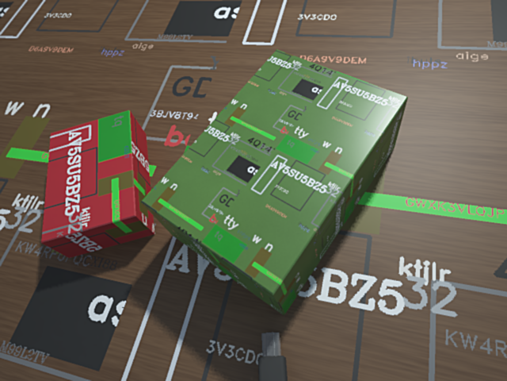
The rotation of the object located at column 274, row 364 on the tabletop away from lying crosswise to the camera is 88°.
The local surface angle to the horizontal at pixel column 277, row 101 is 0°.
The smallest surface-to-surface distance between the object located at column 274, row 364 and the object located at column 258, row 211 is 13 millimeters.
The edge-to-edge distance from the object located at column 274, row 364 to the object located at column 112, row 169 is 125 millimeters.
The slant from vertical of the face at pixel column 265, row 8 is 90°.
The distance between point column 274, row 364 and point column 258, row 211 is 99 millimeters.
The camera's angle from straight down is 31°.
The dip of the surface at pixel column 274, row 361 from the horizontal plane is 0°.
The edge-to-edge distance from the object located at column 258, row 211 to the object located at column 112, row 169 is 16 millimeters.
